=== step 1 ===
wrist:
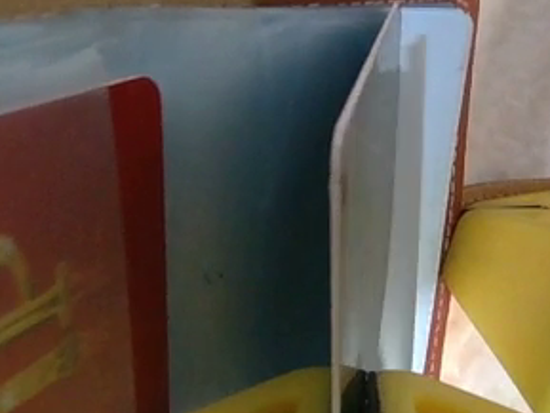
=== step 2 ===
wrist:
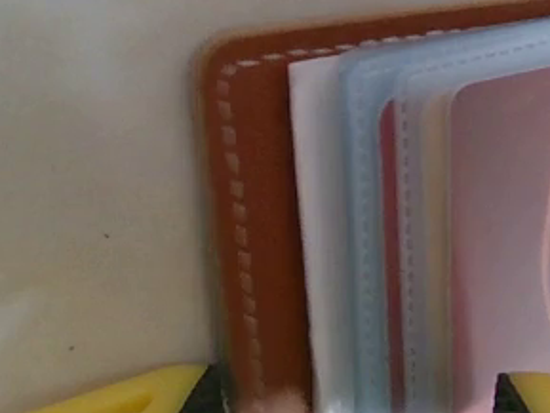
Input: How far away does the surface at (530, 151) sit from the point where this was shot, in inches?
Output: 3.5
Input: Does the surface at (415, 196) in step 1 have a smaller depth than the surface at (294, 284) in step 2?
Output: no
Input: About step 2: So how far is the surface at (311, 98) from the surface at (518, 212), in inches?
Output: 1.2
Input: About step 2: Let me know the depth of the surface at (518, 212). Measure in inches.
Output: 3.6
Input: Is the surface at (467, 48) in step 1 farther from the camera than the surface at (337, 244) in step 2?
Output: yes
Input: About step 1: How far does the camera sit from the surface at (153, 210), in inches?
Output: 3.4
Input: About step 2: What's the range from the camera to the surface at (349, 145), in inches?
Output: 3.1
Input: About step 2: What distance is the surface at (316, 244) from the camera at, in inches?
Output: 3.3
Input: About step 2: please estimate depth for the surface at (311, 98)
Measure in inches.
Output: 3.1
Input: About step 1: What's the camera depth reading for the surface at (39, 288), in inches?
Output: 2.8
